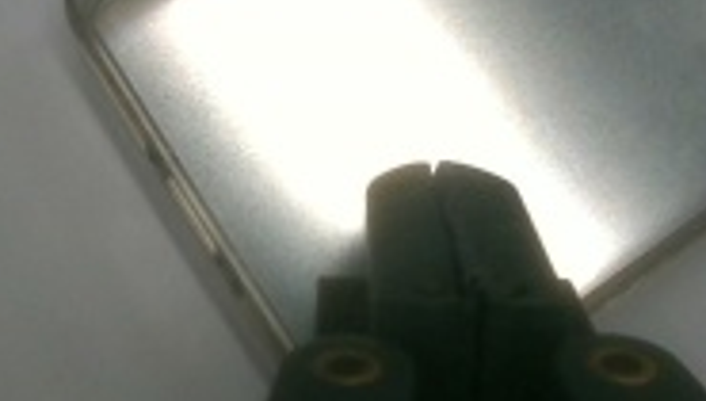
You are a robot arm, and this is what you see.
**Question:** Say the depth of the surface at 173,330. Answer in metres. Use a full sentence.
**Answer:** The surface at 173,330 is at a depth of 0.111 m.

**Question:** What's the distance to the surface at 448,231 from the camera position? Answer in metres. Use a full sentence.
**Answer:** Looking through the camera, the surface at 448,231 is about 0.085 m away.

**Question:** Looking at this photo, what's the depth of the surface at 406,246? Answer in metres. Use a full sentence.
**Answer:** Measured from the camera, the surface at 406,246 is 0.082 m away.

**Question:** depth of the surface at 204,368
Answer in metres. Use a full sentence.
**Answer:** Looking through the camera, the surface at 204,368 is about 0.109 m away.

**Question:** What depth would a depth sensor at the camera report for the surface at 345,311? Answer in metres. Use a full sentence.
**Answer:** The image puts the surface at 345,311 at a depth of 0.083 m.

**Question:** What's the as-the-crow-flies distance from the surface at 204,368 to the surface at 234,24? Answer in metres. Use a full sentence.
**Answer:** The distance of the surface at 204,368 from the surface at 234,24 is about 0.050 m.

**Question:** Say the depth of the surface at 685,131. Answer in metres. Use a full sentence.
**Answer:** The surface at 685,131 lies at roughly 0.123 m from the camera.

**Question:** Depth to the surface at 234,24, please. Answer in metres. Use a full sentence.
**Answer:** The distance from the camera to the surface at 234,24 is 0.122 m.

